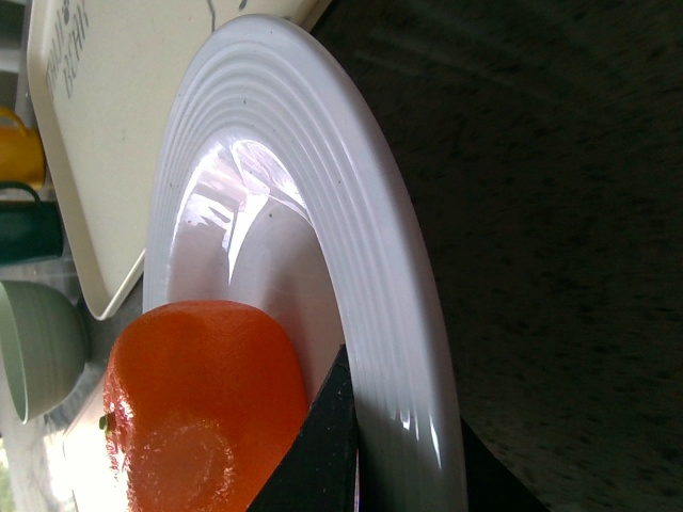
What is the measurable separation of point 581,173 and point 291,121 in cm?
6.5

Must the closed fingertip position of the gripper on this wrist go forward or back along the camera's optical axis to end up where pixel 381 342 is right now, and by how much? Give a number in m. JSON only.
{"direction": "back", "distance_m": 0.034}

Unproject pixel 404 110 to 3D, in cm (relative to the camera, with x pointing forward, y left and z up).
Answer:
(12.5, -1.9, 4.5)

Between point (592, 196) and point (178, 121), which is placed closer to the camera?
point (592, 196)

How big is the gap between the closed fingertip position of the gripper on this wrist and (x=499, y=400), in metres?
0.041

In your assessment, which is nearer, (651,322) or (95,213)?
(651,322)

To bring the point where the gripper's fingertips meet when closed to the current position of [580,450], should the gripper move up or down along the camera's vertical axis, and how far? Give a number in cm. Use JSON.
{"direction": "down", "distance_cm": 2.3}

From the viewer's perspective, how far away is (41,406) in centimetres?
38.9

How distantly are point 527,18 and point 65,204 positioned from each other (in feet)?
1.280

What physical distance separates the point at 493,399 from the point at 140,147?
9.64 inches

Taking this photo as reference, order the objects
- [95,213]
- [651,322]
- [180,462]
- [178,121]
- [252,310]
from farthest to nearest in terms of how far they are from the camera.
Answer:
[95,213] → [178,121] → [252,310] → [180,462] → [651,322]

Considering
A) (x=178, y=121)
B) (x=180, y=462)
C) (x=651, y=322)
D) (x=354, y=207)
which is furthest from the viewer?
(x=178, y=121)

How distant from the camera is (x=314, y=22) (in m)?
0.143

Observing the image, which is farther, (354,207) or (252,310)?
(252,310)

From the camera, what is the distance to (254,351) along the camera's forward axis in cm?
12.7

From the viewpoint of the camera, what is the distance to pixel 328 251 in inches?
3.16

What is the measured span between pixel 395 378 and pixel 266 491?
24 mm

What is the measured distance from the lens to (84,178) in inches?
13.71

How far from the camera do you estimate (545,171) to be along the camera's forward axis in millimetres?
100

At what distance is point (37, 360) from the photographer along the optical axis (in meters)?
0.371

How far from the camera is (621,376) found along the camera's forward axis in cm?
9.4

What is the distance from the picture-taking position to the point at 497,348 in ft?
0.371

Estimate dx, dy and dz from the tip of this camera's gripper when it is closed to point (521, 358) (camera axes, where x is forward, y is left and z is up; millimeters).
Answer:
(9, -38, -3)

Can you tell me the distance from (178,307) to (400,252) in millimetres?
98

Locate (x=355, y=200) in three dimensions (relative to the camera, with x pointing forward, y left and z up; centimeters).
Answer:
(6.8, -0.2, 1.0)

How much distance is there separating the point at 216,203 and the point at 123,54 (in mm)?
163

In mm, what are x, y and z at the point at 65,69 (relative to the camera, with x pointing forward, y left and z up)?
(349, 229, 159)
